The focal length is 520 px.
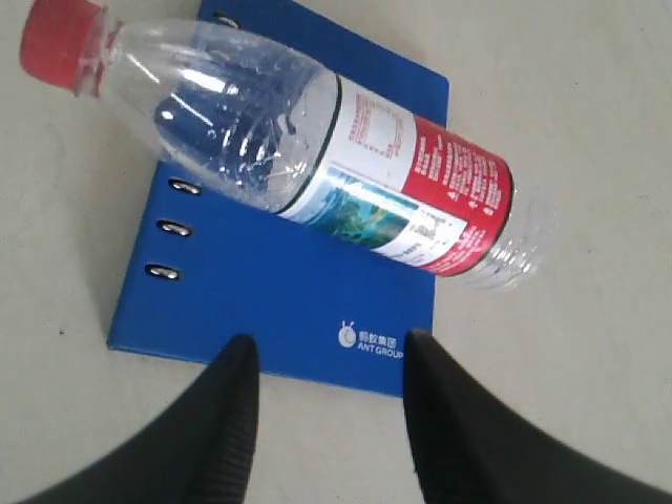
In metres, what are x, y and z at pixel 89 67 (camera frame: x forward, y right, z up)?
(0.176, -0.083, 0.055)

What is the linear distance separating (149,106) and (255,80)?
0.126ft

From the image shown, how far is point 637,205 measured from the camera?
373mm

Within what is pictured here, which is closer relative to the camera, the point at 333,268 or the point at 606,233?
the point at 333,268

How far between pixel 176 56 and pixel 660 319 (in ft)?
1.13

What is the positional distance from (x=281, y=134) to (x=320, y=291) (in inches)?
3.40

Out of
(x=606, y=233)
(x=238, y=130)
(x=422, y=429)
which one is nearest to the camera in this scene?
(x=422, y=429)

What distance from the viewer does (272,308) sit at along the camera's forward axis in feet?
0.76

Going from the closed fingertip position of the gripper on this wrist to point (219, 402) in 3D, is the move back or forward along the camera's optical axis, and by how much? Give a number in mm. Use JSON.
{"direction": "back", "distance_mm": 33}

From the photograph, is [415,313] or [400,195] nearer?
[400,195]

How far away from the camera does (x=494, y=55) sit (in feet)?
1.17

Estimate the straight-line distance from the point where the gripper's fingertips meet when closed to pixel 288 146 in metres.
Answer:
0.09

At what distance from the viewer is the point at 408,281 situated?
0.877 ft

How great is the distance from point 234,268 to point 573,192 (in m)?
0.24

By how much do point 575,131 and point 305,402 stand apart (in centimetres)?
26.9

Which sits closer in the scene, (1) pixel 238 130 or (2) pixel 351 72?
(1) pixel 238 130

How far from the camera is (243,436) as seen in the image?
0.324 ft

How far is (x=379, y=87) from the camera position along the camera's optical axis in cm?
29.0

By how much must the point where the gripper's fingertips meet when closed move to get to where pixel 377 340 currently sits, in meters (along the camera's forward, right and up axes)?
(0.131, 0.021, -0.022)

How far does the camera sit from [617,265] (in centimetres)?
34.7

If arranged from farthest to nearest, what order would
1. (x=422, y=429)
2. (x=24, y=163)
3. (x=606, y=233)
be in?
(x=606, y=233) > (x=24, y=163) > (x=422, y=429)

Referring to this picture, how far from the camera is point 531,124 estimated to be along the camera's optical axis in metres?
0.35

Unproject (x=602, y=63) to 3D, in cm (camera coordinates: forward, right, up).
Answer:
(40.4, 20.7, 12.9)

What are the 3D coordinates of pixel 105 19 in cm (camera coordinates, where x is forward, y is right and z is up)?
(17.7, -7.8, 7.1)

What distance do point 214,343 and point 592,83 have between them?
1.110 ft

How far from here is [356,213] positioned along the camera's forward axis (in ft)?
0.67

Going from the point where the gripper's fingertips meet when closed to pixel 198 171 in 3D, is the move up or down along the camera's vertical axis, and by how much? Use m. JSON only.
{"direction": "up", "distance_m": 0.054}
